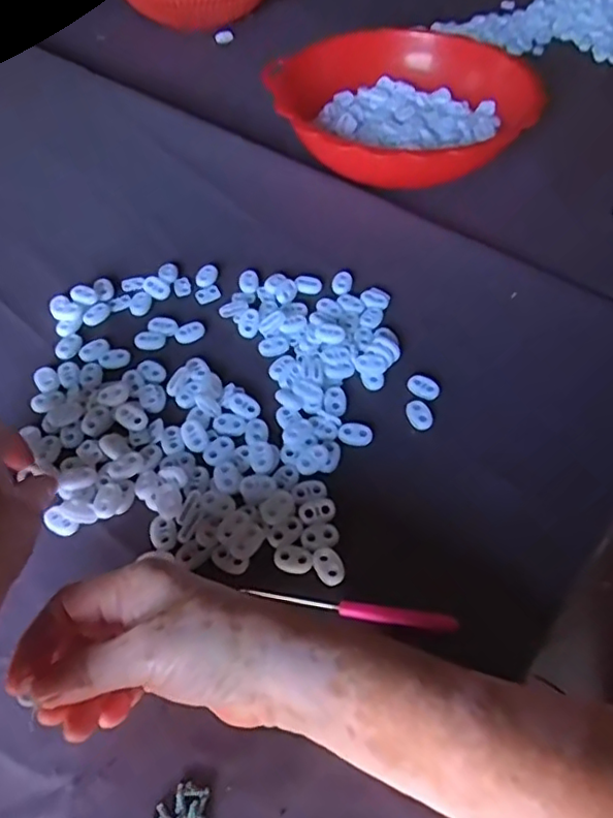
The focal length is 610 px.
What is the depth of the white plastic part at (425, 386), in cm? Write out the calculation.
Opposite edges: (408, 379), (438, 396)
Actual span ≈ 2.4 cm
Span in pixels = sqrt((438 - 408)^2 + (396 - 379)^2) = 34 px
Distance = focal length * actual span / span in pixels = 610 * 2.4 / 34 = 43.1 cm
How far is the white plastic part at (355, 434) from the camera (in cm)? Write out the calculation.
Opposite edges: (337, 435), (373, 435)
Actual span ≈ 2.3 cm
Span in pixels = 373 - 337 = 36 px
Distance = focal length * actual span / span in pixels = 610 * 2.3 / 36 = 39.0 cm
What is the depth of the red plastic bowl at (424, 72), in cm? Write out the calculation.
Opposite edges: (272, 104), (545, 104)
Actual span ≈ 26.2 cm
Span in pixels = 545 - 272 = 273 px
Distance = focal length * actual span / span in pixels = 610 * 26.2 / 273 = 58.5 cm
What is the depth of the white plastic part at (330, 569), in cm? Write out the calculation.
Opposite edges: (328, 547), (328, 586)
Actual span ≈ 2.2 cm
Span in pixels = 586 - 547 = 39 px
Distance = focal length * actual span / span in pixels = 610 * 2.2 / 39 = 34.4 cm
